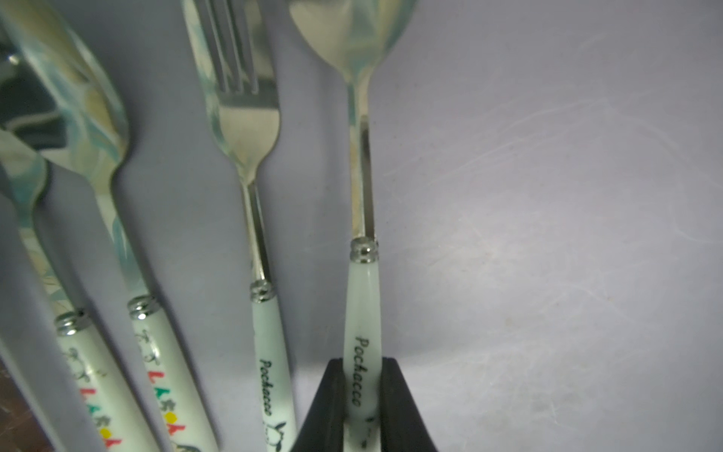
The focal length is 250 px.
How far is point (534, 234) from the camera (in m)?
0.095
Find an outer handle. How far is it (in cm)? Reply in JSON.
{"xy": [269, 344], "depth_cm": 9.8}
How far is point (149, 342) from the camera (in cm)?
9.5
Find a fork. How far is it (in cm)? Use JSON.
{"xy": [239, 93], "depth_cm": 8.0}
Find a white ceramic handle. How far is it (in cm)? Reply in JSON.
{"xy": [169, 374], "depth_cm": 9.9}
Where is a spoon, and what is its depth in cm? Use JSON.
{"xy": [91, 126], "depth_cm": 7.6}
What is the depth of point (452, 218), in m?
0.093
